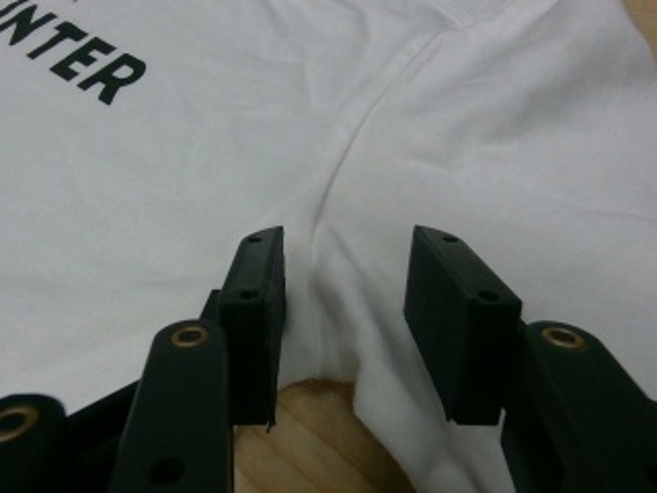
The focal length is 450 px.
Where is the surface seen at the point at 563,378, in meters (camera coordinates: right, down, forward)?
(0.031, 0.018, 0.061)

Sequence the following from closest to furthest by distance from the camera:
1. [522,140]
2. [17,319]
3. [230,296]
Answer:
[230,296] → [17,319] → [522,140]

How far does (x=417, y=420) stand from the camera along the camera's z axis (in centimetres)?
8.3

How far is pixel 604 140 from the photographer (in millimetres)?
141

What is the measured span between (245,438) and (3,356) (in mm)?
67

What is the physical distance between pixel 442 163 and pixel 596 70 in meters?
0.070

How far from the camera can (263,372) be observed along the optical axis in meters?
0.073

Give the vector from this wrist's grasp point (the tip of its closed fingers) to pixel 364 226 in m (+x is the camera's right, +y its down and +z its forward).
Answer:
(0.008, -0.012, 0.014)

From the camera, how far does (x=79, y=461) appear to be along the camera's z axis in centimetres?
5.9

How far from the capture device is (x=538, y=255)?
121 mm

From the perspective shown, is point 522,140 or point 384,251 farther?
point 522,140

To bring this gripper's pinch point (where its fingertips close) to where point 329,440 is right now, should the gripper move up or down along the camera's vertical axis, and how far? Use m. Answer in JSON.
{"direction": "down", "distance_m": 0.037}

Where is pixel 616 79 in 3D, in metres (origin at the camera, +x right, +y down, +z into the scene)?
(0.097, -0.056, 0.155)

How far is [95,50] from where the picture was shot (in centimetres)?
17.4

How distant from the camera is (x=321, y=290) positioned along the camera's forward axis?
98mm

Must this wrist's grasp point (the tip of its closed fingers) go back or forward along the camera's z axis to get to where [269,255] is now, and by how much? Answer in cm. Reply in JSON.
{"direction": "back", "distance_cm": 2.7}

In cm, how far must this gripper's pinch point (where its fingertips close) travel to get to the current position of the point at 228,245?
3.3

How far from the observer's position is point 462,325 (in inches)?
2.87

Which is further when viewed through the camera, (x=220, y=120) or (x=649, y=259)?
(x=220, y=120)

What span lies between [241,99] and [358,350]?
0.101m

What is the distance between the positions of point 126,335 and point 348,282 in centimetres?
6.0

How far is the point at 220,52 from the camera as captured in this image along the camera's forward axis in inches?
6.59

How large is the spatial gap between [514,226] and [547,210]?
1.1 cm

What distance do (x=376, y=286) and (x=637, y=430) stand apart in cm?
5.4

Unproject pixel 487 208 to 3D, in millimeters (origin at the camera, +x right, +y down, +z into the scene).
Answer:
(45, -11, 129)

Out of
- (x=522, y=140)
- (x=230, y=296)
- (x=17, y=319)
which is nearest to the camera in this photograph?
(x=230, y=296)
